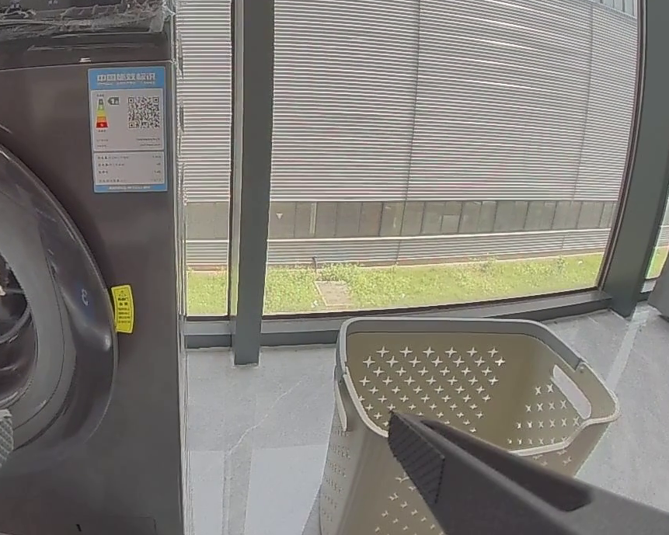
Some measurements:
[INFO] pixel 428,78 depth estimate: 99.6 centimeters.
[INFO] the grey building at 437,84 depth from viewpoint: 101.4 centimeters.
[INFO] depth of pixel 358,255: 117.4 centimeters.
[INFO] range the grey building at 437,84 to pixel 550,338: 67.0 centimeters.
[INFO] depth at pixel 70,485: 44.2 centimeters.
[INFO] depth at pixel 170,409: 42.7 centimeters.
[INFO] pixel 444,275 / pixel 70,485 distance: 114.3 centimeters.
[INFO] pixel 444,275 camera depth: 131.7 centimeters.
